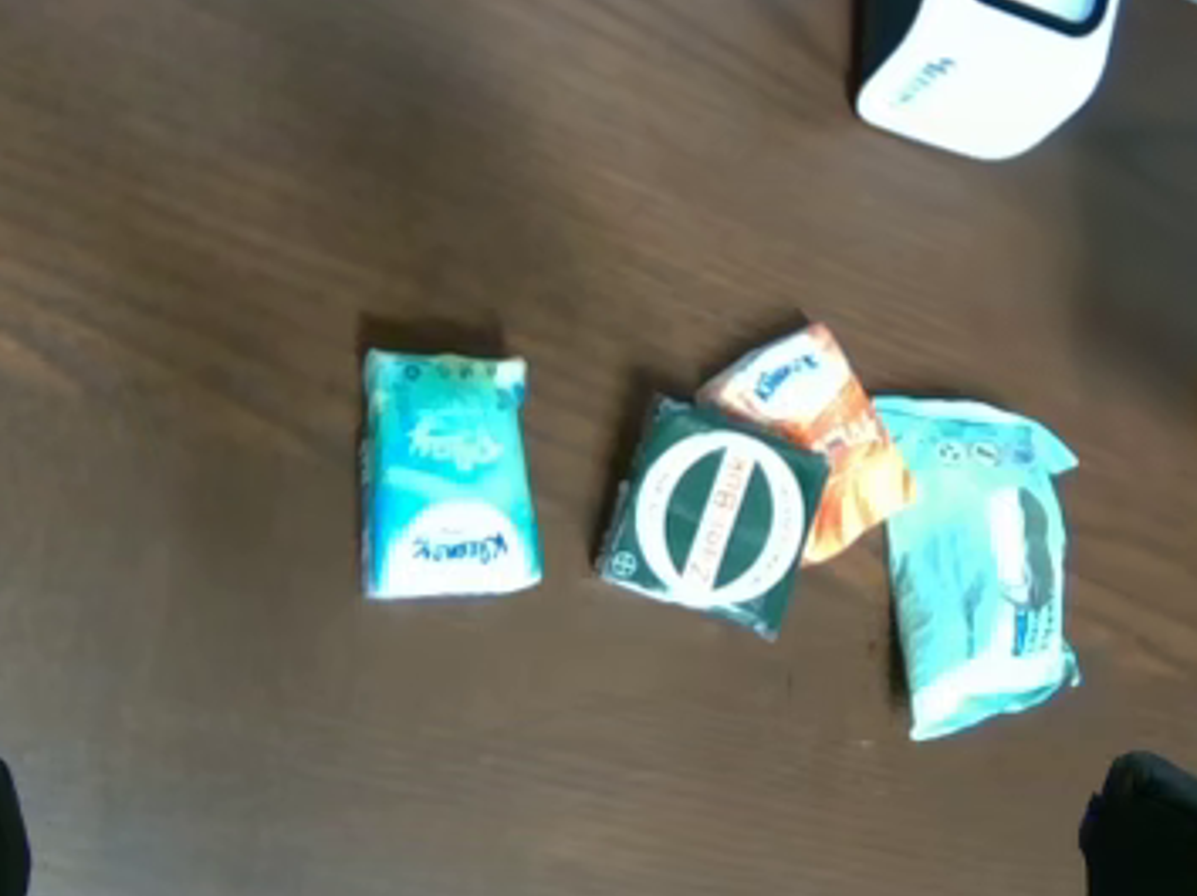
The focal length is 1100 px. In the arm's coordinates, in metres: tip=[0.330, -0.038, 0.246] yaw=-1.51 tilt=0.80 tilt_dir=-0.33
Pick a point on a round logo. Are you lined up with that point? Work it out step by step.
Round logo: at (752, 464)
Spot straight below the gripper: (225, 755)
Error right in the picture ~ 0.154 m
Error up in the picture ~ 0.093 m
Picture right, in the arm's axes = (cos(yaw), sin(yaw)) = (cos(-1.51), sin(-1.51)) = (0.061, -0.998)
Picture up, in the arm's axes = (-sin(yaw), cos(yaw)) = (0.998, 0.061)
Move = error right * picture right + error up * picture up = 0.154 * (0.061, -0.998) + 0.093 * (0.998, 0.061) = (0.102, -0.148) m
New position = tip + move = (0.330, -0.038) + (0.102, -0.148) = (0.432, -0.186) m
Length of the move = sqrt(0.102**2 + (-0.148)**2) = 0.180 m
Lined up (within 0.02 m)? 0.180 >= 0.02, so no
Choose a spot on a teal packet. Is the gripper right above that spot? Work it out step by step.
Teal packet: at (978, 532)
Spot straight below the gripper: (225, 755)
Error right in the picture ~ 0.249 m
Error up in the picture ~ 0.079 m
Picture right, in the arm's axes = (cos(yaw), sin(yaw)) = (cos(-1.51), sin(-1.51)) = (0.061, -0.998)
Picture up, in the arm's axes = (-sin(yaw), cos(yaw)) = (0.998, 0.061)
Move = error right * picture right + error up * picture up = 0.249 * (0.061, -0.998) + 0.079 * (0.998, 0.061) = (0.094, -0.244) m
New position = tip + move = (0.330, -0.038) + (0.094, -0.244) = (0.424, -0.282) m
Length of the move = sqrt(0.094**2 + (-0.244)**2) = 0.261 m
Lined up (within 0.02 m)? 0.261 >= 0.02, so no
